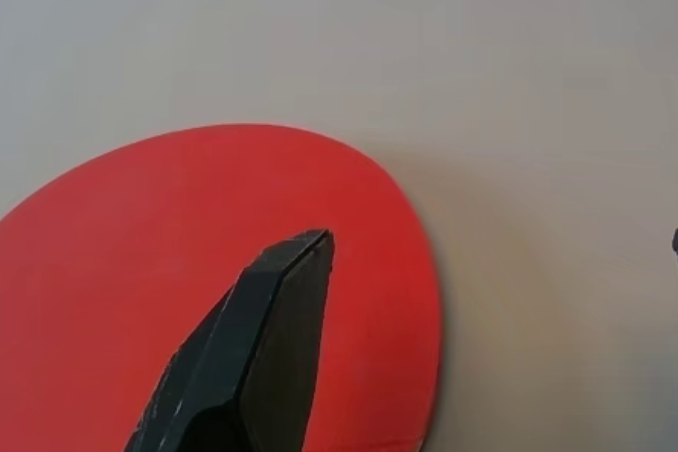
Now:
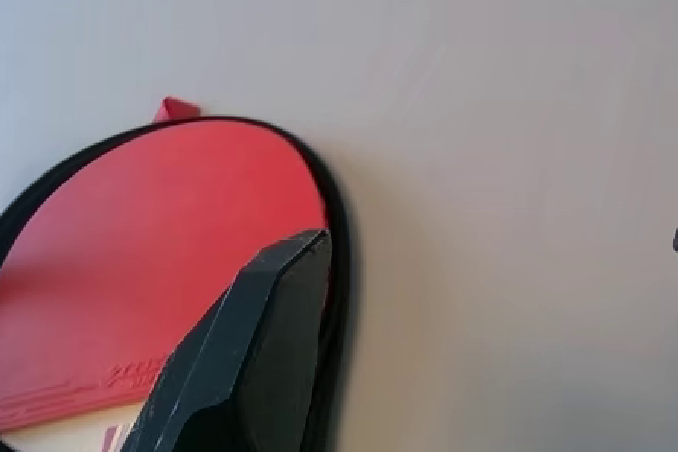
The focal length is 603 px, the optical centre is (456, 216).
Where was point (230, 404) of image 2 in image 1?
on the gripper
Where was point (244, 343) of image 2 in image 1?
on the gripper
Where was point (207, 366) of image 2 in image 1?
on the gripper
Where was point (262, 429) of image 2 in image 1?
on the gripper
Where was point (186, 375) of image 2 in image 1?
on the gripper
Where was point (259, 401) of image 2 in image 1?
on the gripper
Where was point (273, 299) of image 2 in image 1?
on the gripper
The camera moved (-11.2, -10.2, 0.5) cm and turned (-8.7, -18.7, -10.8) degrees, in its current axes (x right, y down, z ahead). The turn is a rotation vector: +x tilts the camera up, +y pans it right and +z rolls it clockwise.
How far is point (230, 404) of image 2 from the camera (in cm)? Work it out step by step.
In image 1: it moves with the camera, so can't triangulate
Estimated depth ≈ 7.5 cm
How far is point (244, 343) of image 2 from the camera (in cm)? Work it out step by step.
In image 1: it moves with the camera, so can't triangulate
Estimated depth ≈ 8.3 cm
